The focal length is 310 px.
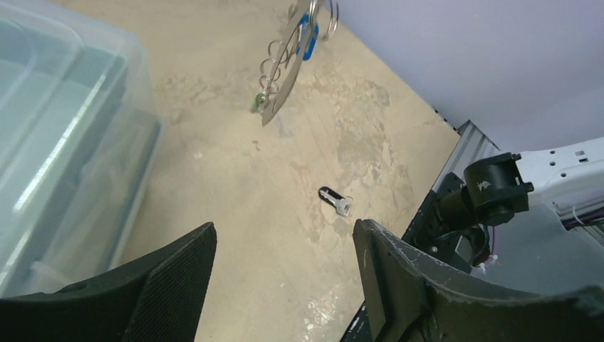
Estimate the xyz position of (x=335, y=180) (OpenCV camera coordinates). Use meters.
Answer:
(0.044, 0.011, 0.480)

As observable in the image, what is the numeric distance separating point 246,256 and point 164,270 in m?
0.291

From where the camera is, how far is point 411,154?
0.582m

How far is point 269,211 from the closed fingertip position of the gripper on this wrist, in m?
0.268

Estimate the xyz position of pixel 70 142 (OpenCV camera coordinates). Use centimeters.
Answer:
(-12.2, -1.6, 15.6)

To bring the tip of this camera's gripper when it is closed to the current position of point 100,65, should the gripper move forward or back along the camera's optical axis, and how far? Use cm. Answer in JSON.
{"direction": "forward", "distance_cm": 3.1}

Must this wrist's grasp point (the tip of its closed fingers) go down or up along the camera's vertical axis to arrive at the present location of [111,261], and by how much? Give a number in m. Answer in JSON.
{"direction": "down", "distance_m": 0.039}

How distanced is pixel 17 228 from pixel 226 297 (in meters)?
0.244

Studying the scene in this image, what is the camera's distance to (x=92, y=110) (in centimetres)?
17.2

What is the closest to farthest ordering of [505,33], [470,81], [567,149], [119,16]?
[567,149]
[119,16]
[505,33]
[470,81]

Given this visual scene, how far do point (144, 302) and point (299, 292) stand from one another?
320mm

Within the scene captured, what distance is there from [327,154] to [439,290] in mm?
432

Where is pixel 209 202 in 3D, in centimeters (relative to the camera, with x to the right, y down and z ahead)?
(-12.3, 3.6, 38.3)

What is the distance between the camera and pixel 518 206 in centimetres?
41.0

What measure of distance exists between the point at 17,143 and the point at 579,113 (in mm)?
791

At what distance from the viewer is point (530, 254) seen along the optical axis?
1.898 ft

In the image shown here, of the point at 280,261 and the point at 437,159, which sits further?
the point at 437,159

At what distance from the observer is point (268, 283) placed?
0.367 m

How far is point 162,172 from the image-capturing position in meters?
0.378

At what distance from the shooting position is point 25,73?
15.5 centimetres

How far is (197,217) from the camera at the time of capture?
0.370 metres

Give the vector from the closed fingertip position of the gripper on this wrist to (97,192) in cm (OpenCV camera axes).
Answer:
(-12.7, -1.2, 4.7)

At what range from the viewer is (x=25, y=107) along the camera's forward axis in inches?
5.84

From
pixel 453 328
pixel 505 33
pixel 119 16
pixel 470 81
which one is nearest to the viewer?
pixel 453 328

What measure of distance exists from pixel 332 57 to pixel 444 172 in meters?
0.323

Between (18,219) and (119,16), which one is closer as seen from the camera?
(18,219)

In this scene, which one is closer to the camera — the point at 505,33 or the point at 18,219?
the point at 18,219
